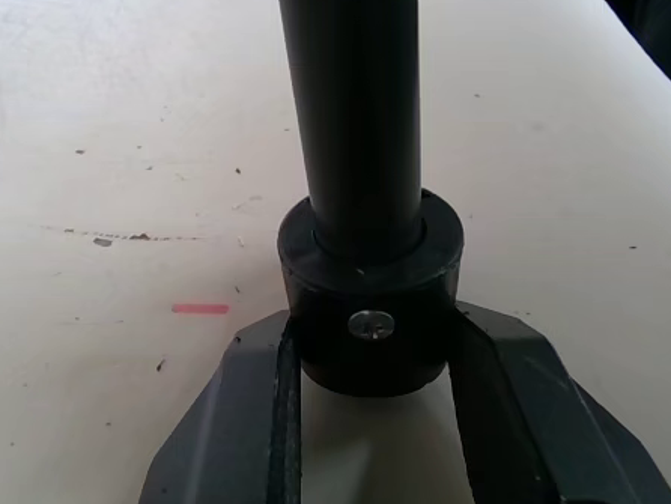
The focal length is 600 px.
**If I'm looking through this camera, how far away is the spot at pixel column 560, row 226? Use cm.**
approx. 13.6 centimeters

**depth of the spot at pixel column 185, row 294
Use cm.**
approx. 12.1 centimeters

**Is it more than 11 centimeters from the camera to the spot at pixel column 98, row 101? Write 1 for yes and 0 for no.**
1

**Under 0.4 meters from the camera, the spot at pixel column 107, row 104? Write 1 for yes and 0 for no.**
1

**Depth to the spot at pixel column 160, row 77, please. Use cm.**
approx. 18.8 centimeters

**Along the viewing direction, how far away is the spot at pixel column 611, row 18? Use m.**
approx. 0.223 meters

